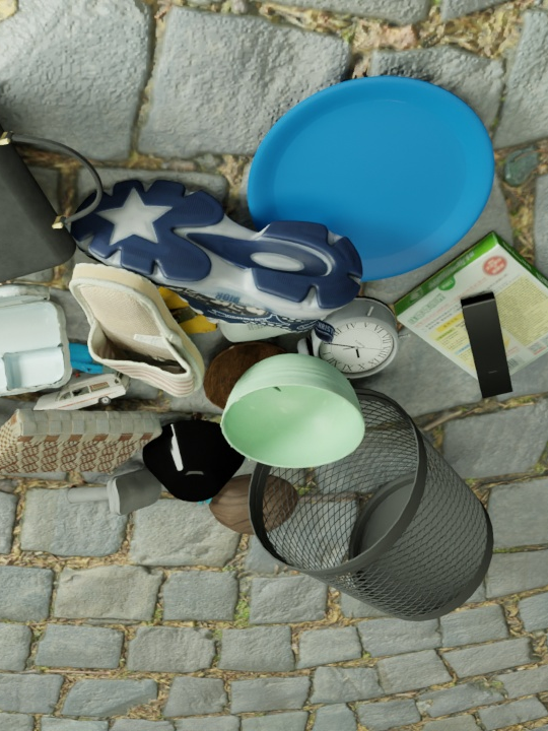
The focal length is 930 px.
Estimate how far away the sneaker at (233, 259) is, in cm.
87.9
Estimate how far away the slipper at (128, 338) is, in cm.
91.1
